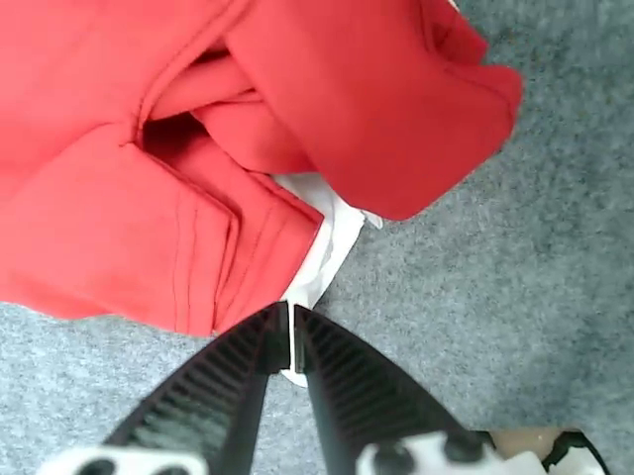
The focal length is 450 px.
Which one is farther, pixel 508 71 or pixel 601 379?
pixel 601 379

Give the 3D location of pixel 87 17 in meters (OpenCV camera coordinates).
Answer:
(-0.065, -0.064, 0.129)

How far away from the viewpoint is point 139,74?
0.411ft

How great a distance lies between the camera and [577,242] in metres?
0.214

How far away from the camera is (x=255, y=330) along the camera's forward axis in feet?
0.374

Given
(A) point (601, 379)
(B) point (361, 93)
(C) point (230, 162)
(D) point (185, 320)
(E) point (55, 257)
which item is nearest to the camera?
(B) point (361, 93)

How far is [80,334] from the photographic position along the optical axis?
9.53 inches

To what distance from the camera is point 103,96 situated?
0.423 ft

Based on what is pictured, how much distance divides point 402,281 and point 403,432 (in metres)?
0.147

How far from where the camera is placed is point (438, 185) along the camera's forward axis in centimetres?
13.5

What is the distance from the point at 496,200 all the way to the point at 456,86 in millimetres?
100

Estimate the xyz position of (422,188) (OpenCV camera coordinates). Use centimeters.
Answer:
(3.2, -1.5, 13.4)

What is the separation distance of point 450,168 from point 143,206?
3.81 inches

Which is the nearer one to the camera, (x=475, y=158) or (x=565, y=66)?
(x=475, y=158)

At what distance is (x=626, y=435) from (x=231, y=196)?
25.6cm

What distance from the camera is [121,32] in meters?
0.126

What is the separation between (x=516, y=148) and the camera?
0.201m
